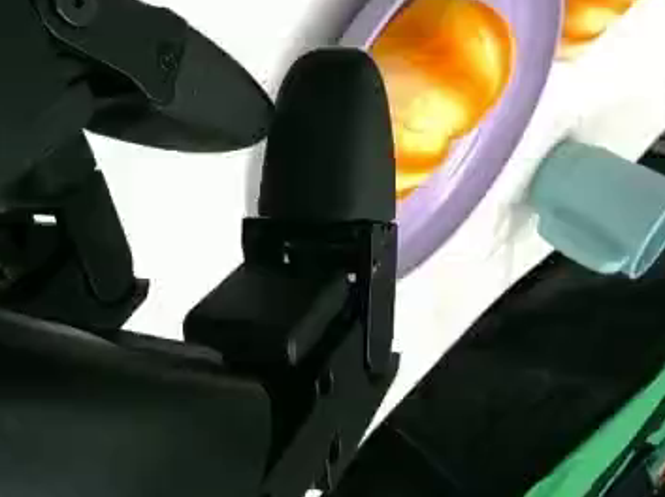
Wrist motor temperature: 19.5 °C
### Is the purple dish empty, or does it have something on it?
Something on it

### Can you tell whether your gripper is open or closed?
The fingertips look close together in this view, but it isn't clear whether the gripper is fully closed.

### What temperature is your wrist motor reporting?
My wrist motor is reporting 19.5 °C.

### Give me the depth of the mug seen at (603, 209).
0.541 m

### Is pixel (571, 484) nearer the camera than pixel (628, 484) is? Return a boolean.
true

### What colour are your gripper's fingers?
Black

### Compute the depth of pixel (428, 230) in camera coordinates.
0.434 m

